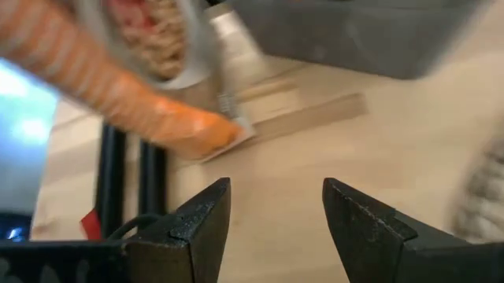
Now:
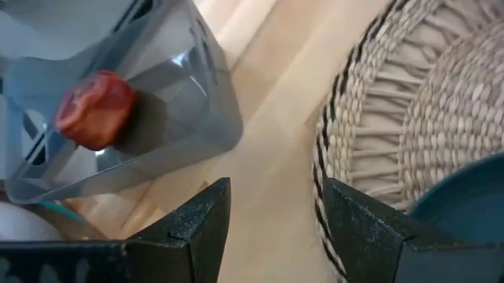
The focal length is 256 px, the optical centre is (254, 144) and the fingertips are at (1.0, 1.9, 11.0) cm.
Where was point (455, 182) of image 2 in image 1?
out of view
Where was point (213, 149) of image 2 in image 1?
[388, 64]
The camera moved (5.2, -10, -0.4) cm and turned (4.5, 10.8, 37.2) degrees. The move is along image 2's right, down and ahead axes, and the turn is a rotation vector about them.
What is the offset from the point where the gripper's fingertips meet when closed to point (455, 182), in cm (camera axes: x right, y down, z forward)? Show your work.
Match in image 1: out of view, so can't triangulate
Depth ~ 15.1 cm
Right of the camera ~ 12.0 cm
Down from the camera ~ 2.3 cm
From the fingertips = (right, down, depth) - fingertips = (12.0, 2.3, 15.1) - (1.0, 1.9, 11.0) = (11.0, 0.4, 4.1) cm
Would the fingertips close on that exact spot? no
